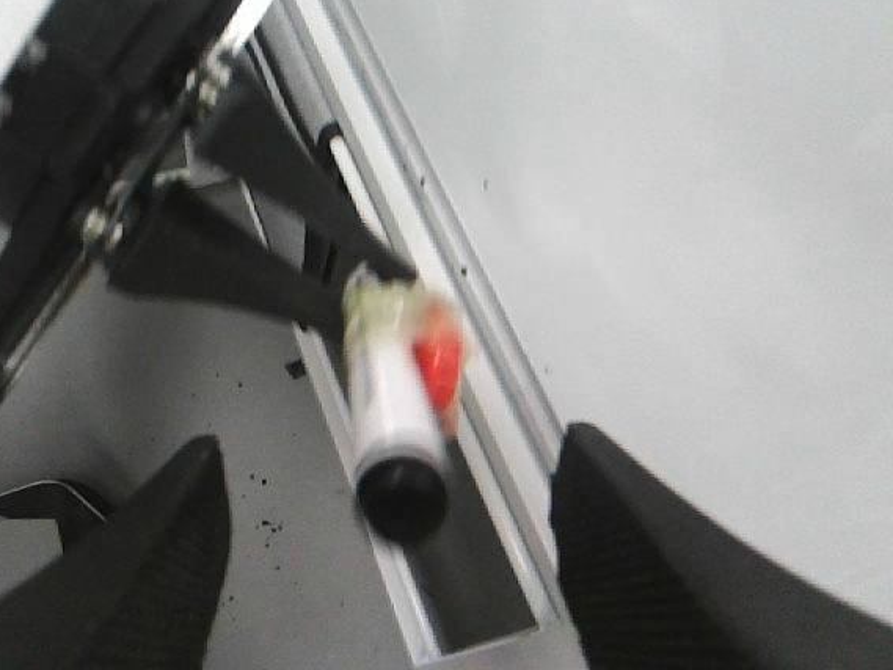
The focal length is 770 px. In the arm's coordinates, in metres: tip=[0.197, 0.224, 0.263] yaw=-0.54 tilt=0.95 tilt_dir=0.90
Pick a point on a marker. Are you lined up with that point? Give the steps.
Marker: at (393, 419)
Going straight down, the gripper lands at: (401, 485)
Offset right in the picture ≈ 0.000 m
Offset up in the picture ≈ 0.010 m
Picture right, in the arm's axes = (cos(yaw), sin(yaw)) = (cos(-0.54), sin(-0.54)) = (0.858, -0.514)
Picture up, in the arm's axes = (-sin(yaw), cos(yaw)) = (0.514, 0.858)
Move = offset right × picture right + offset up × picture up = 0.000 × (0.858, -0.514) + 0.010 × (0.514, 0.858) = (0.005, 0.009) m
Goal = tip + move = (0.197, 0.224) + (0.005, 0.009) = (0.202, 0.233) m
Length of the move = √(0.005² + 0.009²) = 0.010 m
Lined up (within 0.02 m)? 0.010 < 0.02, so yes
